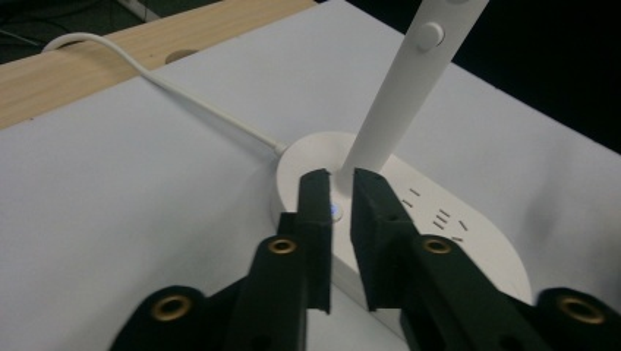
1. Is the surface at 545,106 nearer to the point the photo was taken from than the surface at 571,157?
no
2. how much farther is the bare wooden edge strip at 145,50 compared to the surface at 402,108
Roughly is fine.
183 millimeters
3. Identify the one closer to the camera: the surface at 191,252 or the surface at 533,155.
the surface at 191,252
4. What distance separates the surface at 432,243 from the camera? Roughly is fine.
72 millimeters
